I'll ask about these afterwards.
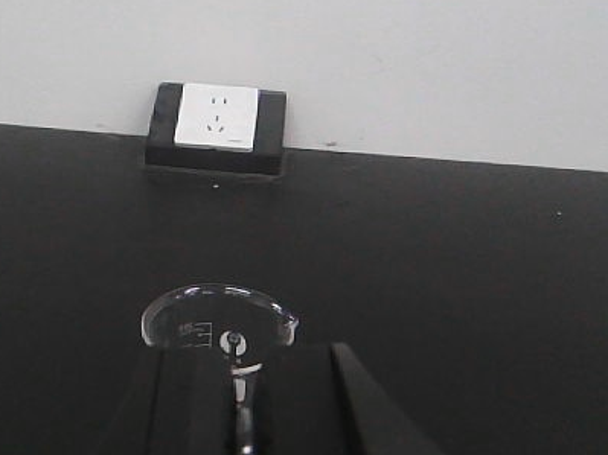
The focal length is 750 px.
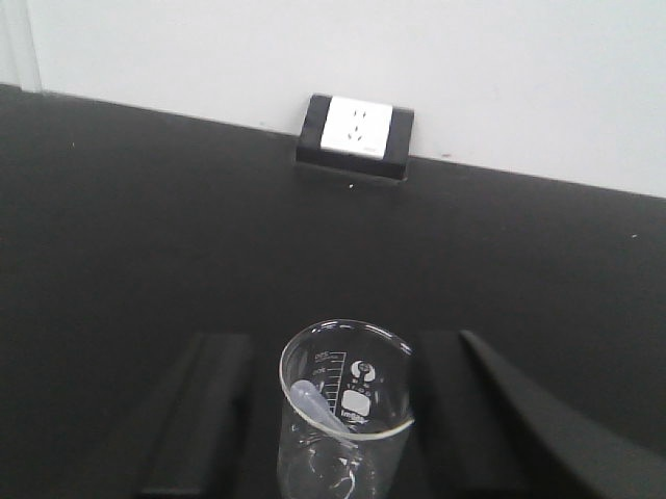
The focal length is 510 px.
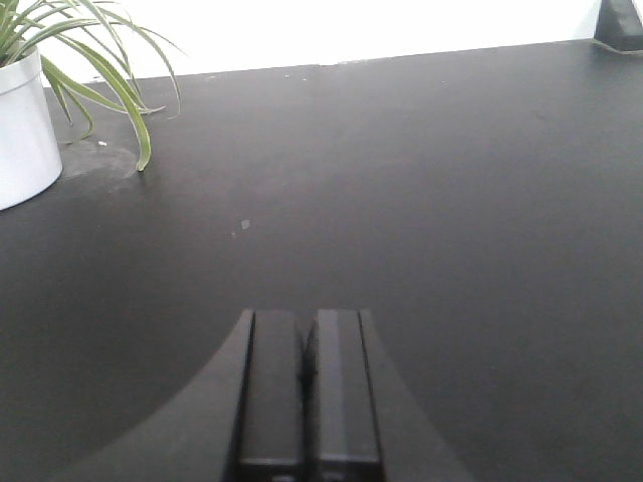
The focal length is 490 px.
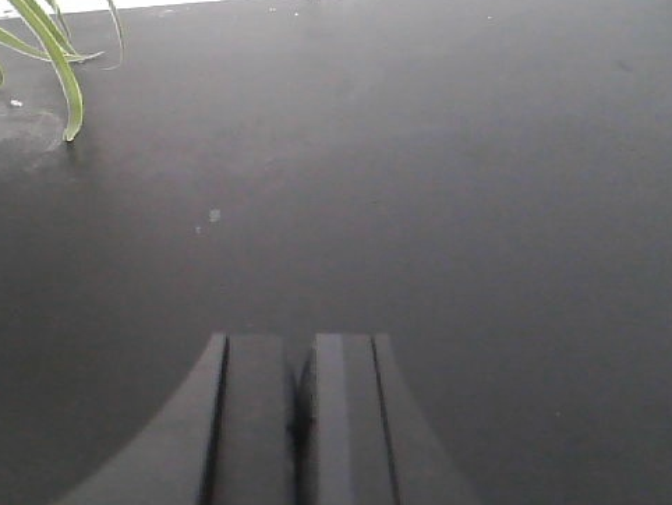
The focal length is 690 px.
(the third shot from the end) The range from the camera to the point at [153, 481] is 6.9 cm.
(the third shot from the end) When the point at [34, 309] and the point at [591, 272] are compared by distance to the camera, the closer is the point at [34, 309].
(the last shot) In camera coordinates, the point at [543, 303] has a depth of 34.1 cm.
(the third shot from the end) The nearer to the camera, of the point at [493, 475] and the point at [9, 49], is the point at [493, 475].
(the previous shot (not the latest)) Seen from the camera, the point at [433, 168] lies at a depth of 48.3 cm.
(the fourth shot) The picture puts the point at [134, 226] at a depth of 42.4 cm.
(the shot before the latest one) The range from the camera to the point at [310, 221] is 42.4 cm.
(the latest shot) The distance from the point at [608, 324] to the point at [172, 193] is 27.5 cm.
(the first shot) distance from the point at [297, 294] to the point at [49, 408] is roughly 21.2 cm
